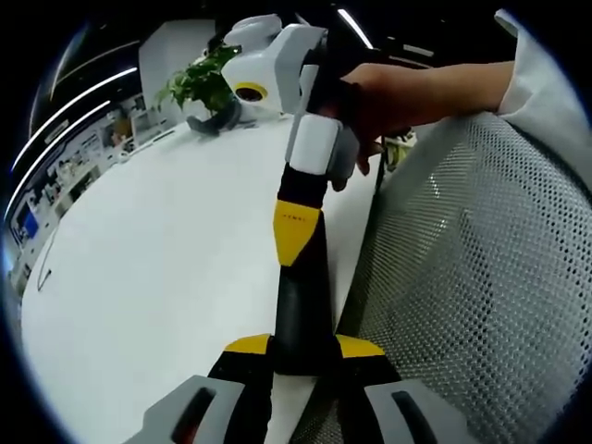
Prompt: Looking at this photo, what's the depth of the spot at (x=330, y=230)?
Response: ~196 millimeters.

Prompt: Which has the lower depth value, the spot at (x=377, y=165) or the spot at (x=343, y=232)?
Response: The spot at (x=343, y=232).

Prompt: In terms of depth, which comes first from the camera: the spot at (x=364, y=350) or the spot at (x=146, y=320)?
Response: The spot at (x=364, y=350).

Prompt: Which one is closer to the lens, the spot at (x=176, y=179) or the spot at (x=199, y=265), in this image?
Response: The spot at (x=199, y=265).

